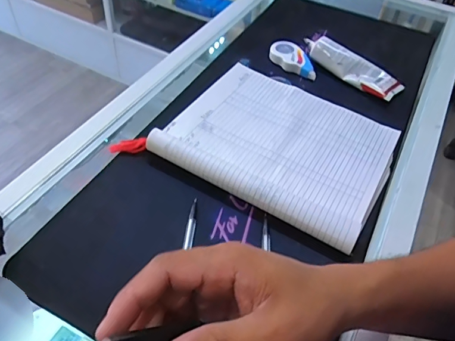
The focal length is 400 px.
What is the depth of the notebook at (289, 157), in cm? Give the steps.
Edges: (149, 131), (359, 236)
Real span: about 28.5 cm
Apparent span = sqrt((359 - 149)^2 + (236 - 131)^2) = 235 px
Distance = focal length * real span / apparent span = 400 * 28.5 / 235 = 48.5 cm
